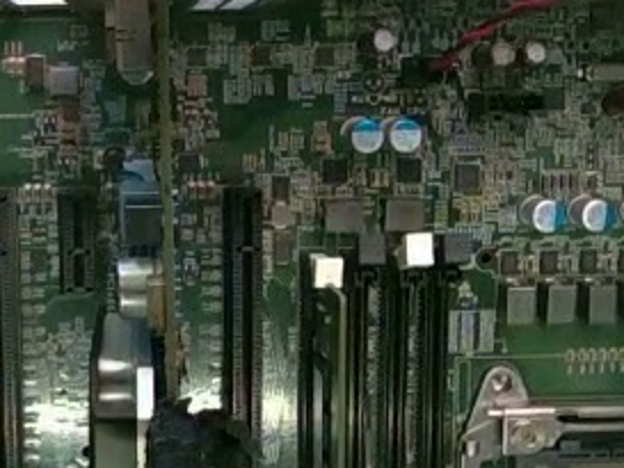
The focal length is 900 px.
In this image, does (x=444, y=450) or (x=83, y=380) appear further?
(x=444, y=450)

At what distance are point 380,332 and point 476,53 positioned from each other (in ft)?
0.242

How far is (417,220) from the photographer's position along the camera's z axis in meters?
0.231

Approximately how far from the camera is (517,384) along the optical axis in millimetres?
248

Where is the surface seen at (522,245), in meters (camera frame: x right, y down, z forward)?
(0.052, 0.002, 0.243)

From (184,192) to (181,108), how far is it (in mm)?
21

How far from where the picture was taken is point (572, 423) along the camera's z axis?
251 mm

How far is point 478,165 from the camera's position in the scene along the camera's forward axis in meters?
0.237

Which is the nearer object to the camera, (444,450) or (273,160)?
(273,160)

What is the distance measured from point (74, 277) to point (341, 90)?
0.081 meters

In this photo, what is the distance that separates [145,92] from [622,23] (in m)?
0.121

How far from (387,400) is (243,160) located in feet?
0.236

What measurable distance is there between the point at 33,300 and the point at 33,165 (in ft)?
0.112

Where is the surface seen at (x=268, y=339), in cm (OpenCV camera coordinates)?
(-1.2, 2.7, 23.4)

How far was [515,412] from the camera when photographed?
0.247 metres

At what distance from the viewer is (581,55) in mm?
238

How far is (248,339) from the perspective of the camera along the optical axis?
0.758 feet

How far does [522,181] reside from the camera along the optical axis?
0.240m

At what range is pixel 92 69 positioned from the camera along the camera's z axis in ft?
0.703

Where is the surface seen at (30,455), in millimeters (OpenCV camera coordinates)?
(-72, 57, 227)
